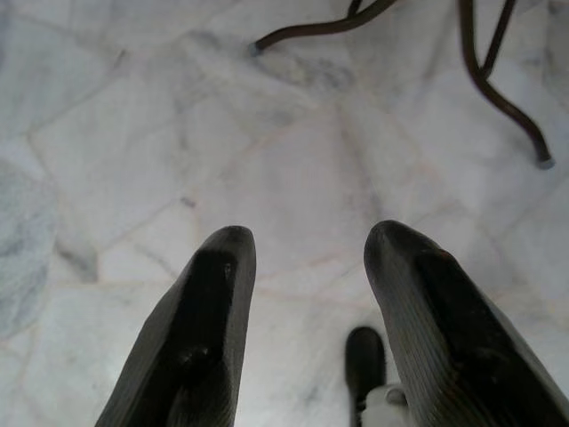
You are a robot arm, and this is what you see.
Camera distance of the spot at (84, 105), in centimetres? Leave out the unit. 81.7
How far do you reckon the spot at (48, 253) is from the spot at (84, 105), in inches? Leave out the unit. 13.5
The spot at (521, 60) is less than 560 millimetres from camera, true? No
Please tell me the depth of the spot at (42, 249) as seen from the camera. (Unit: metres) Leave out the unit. 0.718
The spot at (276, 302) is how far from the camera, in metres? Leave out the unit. 0.661
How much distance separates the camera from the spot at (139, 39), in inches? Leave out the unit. 33.0
